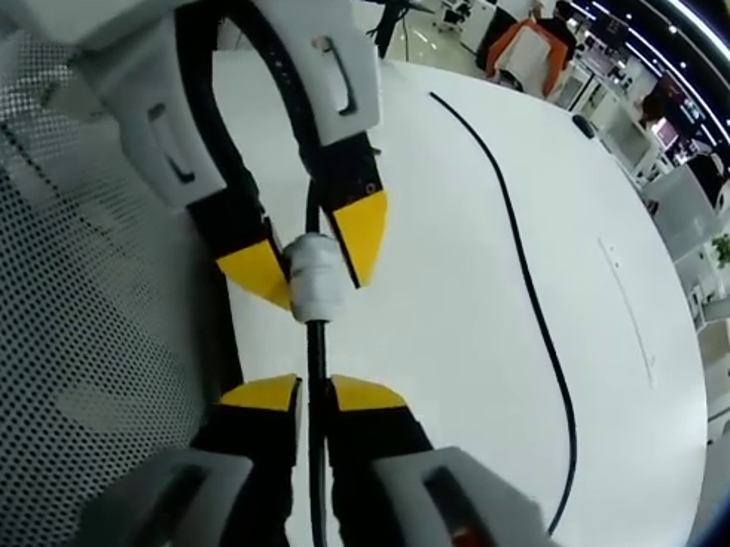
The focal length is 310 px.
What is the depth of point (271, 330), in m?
0.219
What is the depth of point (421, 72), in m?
0.538
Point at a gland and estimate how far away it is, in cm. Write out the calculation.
Position in the image: (311, 278)
Edge pixels: (312, 232), (323, 322)
Size in the image = sqrt((323 - 312)^2 + (322 - 232)^2) = 91 px
Real size ≈ 3.3 cm
Distance from the camera = focal length * real size / size in the image = 310 * 3.3 / 91 = 11.2 cm
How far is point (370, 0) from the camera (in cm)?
37.3
